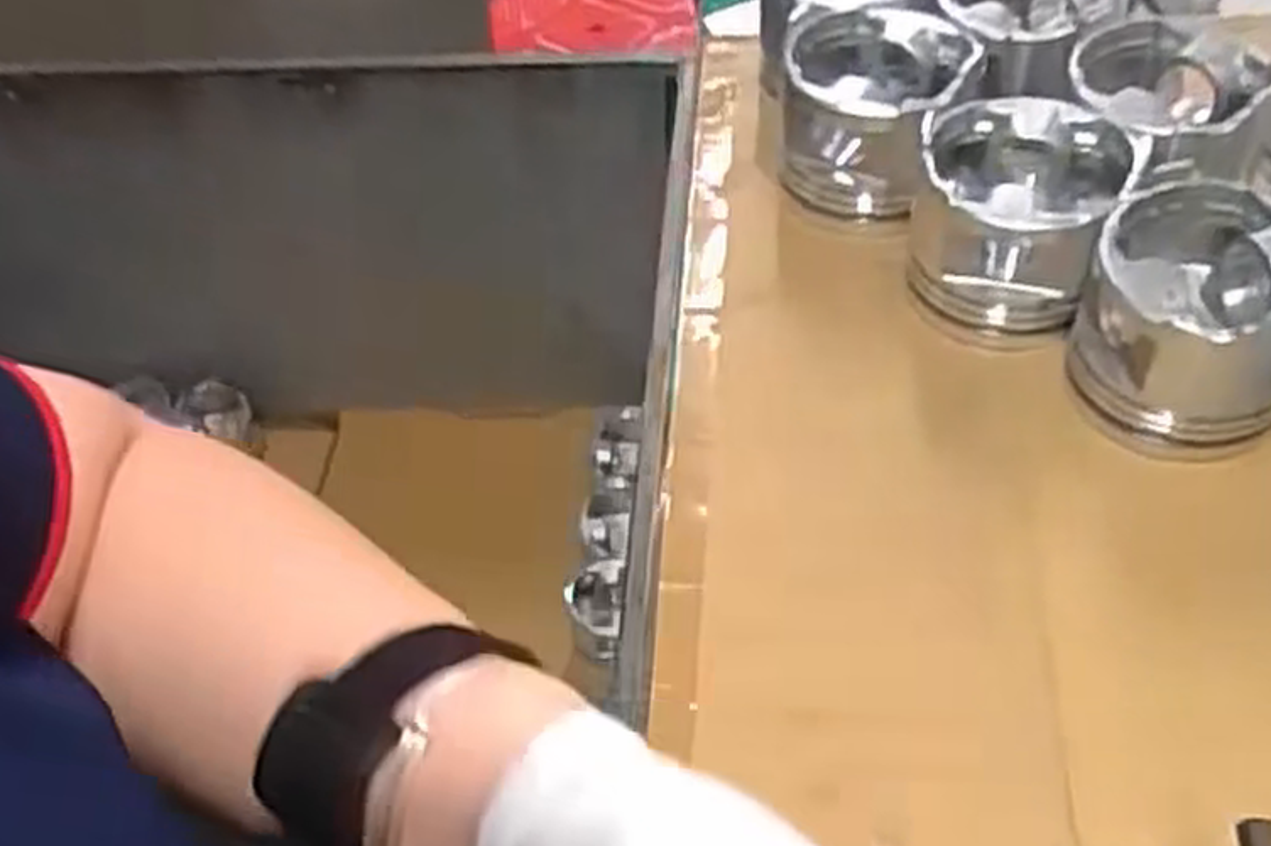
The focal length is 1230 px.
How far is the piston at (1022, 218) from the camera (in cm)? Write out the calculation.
Opposite edges: (1022, 97), (1022, 340)
True size ≈ 12.0 cm
Apparent size = 340 - 97 = 243 px
Distance from the camera = focal length × true size / apparent size = 1230 × 12.0 / 243 = 60.7 cm
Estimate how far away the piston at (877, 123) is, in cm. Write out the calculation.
Opposite edges: (878, 4), (878, 223)
True size ≈ 11.8 cm
Apparent size = 223 - 4 = 219 px
Distance from the camera = focal length × true size / apparent size = 1230 × 11.8 / 219 = 66.3 cm
